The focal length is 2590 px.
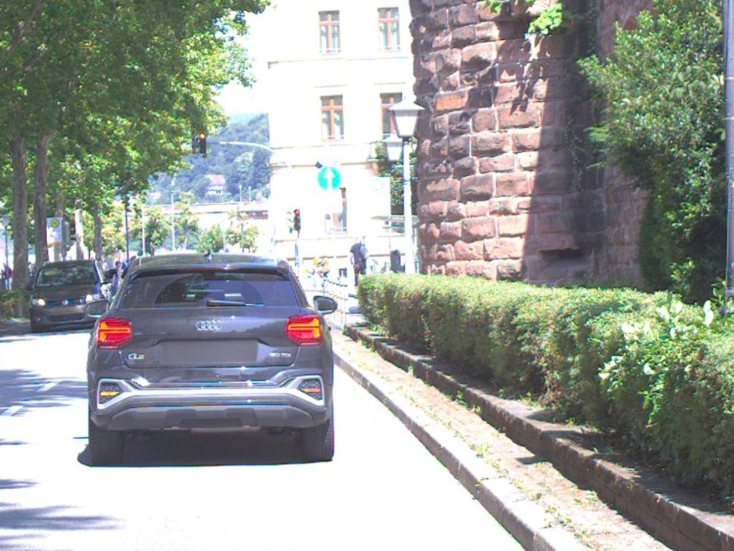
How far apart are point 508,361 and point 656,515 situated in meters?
9.74

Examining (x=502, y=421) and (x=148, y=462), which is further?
(x=502, y=421)

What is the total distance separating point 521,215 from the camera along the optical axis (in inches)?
2032

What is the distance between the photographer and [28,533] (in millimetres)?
14072

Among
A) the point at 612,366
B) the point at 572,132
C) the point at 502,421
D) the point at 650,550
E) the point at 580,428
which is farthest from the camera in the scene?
the point at 572,132

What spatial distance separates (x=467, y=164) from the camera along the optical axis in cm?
5282

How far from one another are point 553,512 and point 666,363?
39.3 inches

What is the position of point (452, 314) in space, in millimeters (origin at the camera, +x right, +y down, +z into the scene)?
(966, 437, 29209)

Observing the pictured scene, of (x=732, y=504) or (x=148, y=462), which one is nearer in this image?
(x=732, y=504)

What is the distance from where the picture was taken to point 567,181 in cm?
5108

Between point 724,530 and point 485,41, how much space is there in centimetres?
4153

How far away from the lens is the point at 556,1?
5052cm

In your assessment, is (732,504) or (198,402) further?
(198,402)

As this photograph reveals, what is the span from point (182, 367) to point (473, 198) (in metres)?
35.2

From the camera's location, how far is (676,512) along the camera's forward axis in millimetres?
12203

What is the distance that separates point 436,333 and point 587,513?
59.1ft

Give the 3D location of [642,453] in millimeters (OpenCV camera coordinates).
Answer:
(1560, 1003, 14775)

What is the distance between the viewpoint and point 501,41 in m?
51.8

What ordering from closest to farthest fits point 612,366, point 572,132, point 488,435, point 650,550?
point 650,550
point 612,366
point 488,435
point 572,132

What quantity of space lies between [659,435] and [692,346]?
667mm

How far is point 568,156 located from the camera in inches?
2009

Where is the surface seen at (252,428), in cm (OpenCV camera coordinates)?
(-79, 105, 1782)

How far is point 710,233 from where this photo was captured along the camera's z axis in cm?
3383
